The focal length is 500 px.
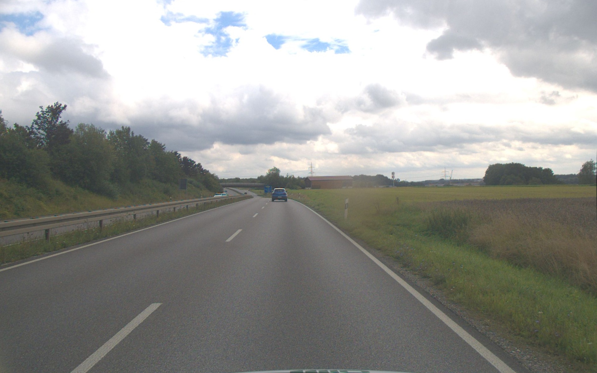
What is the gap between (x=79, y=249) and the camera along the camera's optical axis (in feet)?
41.3

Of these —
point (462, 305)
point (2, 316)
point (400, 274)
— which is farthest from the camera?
point (400, 274)

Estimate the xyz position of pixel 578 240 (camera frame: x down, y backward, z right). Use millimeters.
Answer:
(1093, -10148, 5559)

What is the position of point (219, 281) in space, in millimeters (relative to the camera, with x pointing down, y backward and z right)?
(1520, -8141, -1361)

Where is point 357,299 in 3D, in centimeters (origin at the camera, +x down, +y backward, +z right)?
(153, -696, 74)

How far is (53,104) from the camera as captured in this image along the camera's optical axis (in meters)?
54.5

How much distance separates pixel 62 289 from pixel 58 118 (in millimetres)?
53467

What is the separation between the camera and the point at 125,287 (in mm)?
7768

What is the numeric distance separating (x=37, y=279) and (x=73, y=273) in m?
0.69

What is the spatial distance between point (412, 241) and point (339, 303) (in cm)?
692

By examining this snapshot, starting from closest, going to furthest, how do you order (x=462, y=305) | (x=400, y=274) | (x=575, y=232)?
(x=462, y=305)
(x=400, y=274)
(x=575, y=232)

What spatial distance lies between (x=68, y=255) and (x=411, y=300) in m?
8.21

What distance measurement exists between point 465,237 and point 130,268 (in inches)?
406

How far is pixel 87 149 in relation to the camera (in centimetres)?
5701

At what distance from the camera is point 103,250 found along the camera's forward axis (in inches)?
488

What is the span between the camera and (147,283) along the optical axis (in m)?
8.03

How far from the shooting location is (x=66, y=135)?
55265 mm

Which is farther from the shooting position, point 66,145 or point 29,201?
point 66,145

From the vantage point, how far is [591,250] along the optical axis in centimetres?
950

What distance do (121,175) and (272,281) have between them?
66.9 m

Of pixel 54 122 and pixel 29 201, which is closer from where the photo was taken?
pixel 29 201

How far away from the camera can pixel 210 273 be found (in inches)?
356

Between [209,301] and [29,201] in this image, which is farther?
[29,201]
